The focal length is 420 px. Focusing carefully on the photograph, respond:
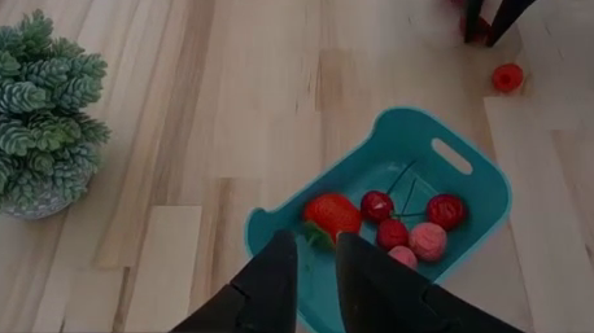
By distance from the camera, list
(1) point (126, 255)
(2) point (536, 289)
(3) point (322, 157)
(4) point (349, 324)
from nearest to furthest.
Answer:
(4) point (349, 324)
(2) point (536, 289)
(1) point (126, 255)
(3) point (322, 157)

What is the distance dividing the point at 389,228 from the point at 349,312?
0.207 metres

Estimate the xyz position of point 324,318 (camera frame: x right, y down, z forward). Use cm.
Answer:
(1.8, 10.1, 27.6)

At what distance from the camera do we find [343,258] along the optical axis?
0.319ft

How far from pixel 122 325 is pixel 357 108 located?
252 mm

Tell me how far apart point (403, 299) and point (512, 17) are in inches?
14.41

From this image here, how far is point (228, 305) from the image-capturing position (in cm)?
6.5

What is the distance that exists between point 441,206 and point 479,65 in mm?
164

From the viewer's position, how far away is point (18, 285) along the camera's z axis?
0.974ft

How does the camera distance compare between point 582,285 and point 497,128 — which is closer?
point 582,285

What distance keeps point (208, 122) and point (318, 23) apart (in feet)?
0.509

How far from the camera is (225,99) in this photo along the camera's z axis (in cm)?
38.1

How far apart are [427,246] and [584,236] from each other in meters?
0.119

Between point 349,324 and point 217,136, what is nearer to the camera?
point 349,324

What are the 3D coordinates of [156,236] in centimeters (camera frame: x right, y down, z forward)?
(-10.7, 5.3, 31.4)

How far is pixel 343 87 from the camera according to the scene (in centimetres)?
38.3

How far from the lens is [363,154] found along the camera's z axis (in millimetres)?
312

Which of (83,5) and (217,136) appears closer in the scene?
(217,136)

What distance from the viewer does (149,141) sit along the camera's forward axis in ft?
1.181

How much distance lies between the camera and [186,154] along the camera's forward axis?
35.1 centimetres

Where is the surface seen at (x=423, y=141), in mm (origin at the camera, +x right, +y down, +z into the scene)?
(90, -17, 307)

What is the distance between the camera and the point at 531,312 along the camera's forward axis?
0.909 feet

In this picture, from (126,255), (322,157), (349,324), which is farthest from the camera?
(322,157)
